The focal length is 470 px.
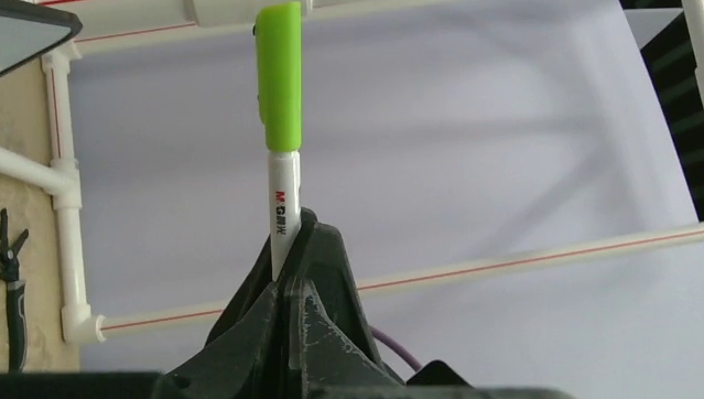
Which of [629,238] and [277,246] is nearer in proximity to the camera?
[277,246]

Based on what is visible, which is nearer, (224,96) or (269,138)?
(269,138)

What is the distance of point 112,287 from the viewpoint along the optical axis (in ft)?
2.197

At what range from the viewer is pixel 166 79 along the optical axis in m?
0.753

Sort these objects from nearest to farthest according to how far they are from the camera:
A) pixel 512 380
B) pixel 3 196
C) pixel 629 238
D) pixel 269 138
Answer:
pixel 269 138
pixel 3 196
pixel 629 238
pixel 512 380

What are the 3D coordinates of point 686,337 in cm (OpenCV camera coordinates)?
(49.5, 20.5, 73.0)

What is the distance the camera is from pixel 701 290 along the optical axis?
29.39 inches

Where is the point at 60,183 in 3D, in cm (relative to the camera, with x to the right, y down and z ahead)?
(-36.3, -2.0, 56.0)

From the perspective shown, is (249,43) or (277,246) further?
(249,43)

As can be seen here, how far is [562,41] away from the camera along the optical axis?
825 millimetres

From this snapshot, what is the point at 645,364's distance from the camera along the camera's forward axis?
71.6cm

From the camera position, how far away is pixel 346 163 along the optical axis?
2.444 feet

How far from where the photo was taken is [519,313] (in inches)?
28.15

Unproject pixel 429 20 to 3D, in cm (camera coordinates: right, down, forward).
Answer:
(12.8, -30.1, 81.4)

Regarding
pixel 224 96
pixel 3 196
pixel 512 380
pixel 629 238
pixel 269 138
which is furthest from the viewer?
pixel 224 96

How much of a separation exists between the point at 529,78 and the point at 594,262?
0.310 meters

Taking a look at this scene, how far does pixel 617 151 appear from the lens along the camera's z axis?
0.785 metres

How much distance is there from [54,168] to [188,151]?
199 millimetres

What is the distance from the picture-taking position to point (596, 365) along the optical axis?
0.709 metres

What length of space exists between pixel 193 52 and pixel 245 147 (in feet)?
0.620

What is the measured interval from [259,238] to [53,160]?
297 mm

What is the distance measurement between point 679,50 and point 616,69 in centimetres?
134.2

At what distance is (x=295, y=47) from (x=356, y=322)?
9.5cm
